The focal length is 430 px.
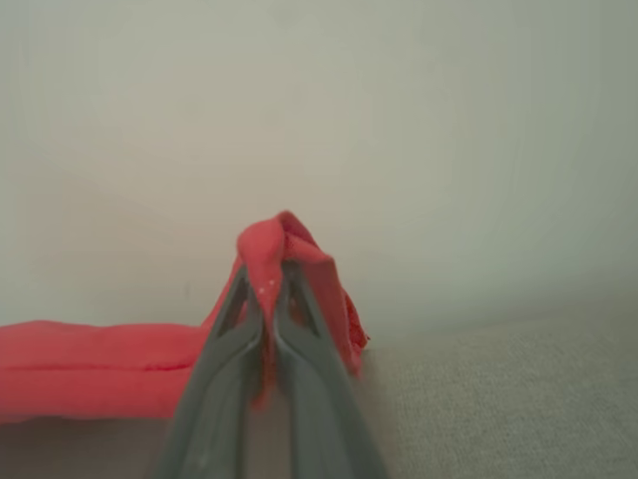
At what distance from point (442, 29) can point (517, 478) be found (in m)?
0.30

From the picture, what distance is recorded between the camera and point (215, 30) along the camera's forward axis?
13.22 inches

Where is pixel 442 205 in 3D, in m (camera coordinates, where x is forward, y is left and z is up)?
(0.391, -0.111, 0.030)

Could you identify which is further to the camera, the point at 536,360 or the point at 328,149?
the point at 328,149

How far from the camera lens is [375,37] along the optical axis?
0.34 metres

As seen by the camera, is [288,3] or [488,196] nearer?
[288,3]

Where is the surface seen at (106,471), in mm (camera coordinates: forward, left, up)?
(251, 136, -149)

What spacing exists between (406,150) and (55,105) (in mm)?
311

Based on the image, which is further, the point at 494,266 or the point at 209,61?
the point at 494,266

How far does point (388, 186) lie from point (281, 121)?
4.33 inches

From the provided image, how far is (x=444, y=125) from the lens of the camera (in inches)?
14.30

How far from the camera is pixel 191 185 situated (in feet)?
1.27

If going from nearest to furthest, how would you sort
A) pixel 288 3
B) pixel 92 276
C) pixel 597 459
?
1. pixel 597 459
2. pixel 288 3
3. pixel 92 276

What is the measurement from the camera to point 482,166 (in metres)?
0.38

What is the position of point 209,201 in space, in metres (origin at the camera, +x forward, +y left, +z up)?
(0.394, 0.103, 0.036)

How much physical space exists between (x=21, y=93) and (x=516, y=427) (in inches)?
17.57

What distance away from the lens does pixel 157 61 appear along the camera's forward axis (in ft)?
1.13

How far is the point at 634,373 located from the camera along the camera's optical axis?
220mm

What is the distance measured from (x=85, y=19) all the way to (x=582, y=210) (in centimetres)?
45.1

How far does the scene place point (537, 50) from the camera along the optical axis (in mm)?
339

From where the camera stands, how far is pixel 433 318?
439 millimetres

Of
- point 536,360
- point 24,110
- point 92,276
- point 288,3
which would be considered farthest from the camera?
point 92,276

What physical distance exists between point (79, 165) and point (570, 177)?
43.8cm
